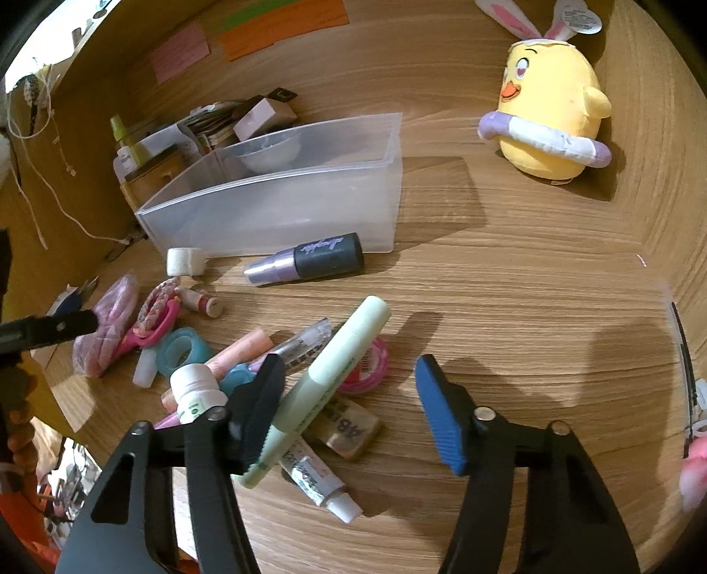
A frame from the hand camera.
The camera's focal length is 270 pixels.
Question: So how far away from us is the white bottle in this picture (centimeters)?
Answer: 10.8 centimeters

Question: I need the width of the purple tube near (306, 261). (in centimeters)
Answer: 2.6 centimeters

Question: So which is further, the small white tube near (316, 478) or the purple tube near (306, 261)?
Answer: the purple tube

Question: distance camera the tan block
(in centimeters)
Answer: 10.8 centimeters

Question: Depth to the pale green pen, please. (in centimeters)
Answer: 11.1 centimeters

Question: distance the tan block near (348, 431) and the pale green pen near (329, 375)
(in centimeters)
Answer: 2.7 centimeters

